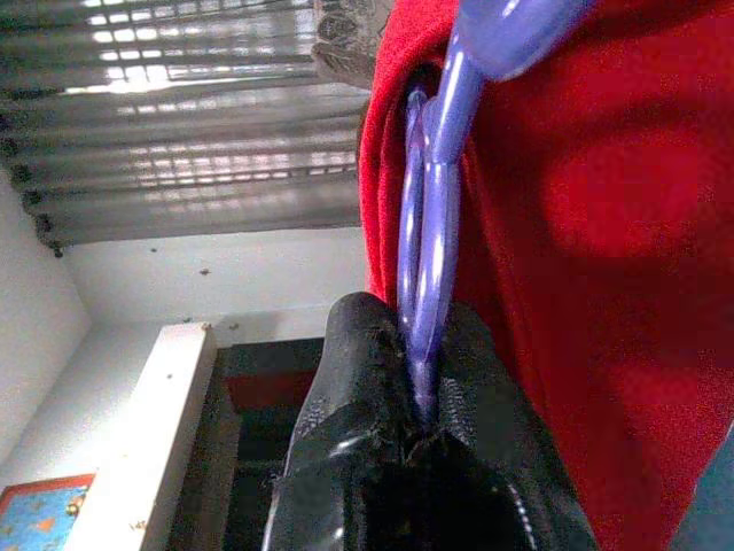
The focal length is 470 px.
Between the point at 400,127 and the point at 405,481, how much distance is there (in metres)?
0.06

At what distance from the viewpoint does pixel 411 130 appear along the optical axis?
0.265 feet

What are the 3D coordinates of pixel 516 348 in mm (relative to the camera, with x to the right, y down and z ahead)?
(30, 16, 94)

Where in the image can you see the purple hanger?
[434, 246]

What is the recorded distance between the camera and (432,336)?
0.07 metres

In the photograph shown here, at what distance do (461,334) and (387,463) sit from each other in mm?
26

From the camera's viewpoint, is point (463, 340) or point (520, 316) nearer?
point (463, 340)

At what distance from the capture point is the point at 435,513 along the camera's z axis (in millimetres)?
61

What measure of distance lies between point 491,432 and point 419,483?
0.038 ft

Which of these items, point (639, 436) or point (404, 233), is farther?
point (639, 436)

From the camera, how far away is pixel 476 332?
3.04 inches

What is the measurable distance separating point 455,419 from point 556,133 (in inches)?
2.58

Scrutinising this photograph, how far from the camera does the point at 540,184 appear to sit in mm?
98

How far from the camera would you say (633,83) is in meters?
0.10

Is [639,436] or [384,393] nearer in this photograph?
[384,393]

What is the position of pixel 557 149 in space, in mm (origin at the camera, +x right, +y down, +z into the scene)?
(40, -25, 97)

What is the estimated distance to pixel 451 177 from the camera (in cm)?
6.3

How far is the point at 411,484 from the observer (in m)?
0.06
